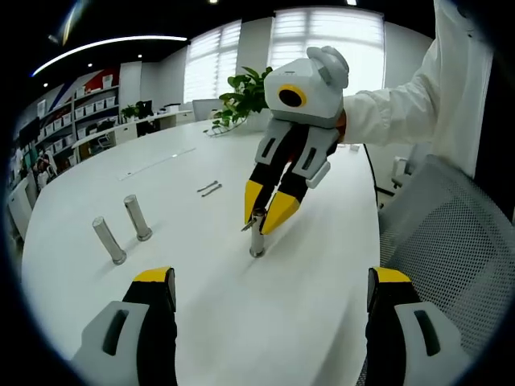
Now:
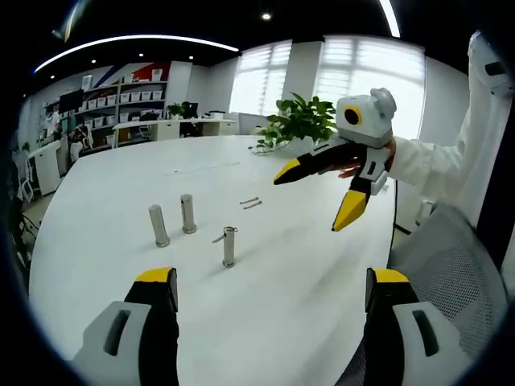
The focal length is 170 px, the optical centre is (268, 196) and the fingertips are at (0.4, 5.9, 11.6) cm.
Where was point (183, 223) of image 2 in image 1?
[136, 231]
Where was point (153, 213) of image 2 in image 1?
[98, 229]
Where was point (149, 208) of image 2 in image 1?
[93, 224]
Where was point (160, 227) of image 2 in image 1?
[110, 241]
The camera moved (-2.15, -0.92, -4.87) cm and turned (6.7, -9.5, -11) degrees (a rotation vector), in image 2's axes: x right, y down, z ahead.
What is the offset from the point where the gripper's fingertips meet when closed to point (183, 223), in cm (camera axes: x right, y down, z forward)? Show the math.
Match in image 1: (136, 231)
Lens distortion: too large to triangulate
Depth ~ 25.8 cm
Right of the camera ~ -14.1 cm
Down from the camera ~ 4.7 cm
From the fingertips = (right, down, depth) - fingertips = (-14.1, 4.7, 25.8) - (0.4, 5.9, 11.6) = (-14.5, -1.2, 14.2) cm
Between the fingers? no
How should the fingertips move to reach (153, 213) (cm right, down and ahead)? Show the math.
Match in image 1: (98, 229)
Lens distortion: too large to triangulate
Depth ~ 19.5 cm
Right of the camera ~ -15.8 cm
Down from the camera ~ 2.4 cm
From the fingertips = (right, down, depth) - fingertips = (-15.8, 2.4, 19.5) - (0.4, 5.9, 11.6) = (-16.2, -3.5, 7.9) cm
Between the fingers? no
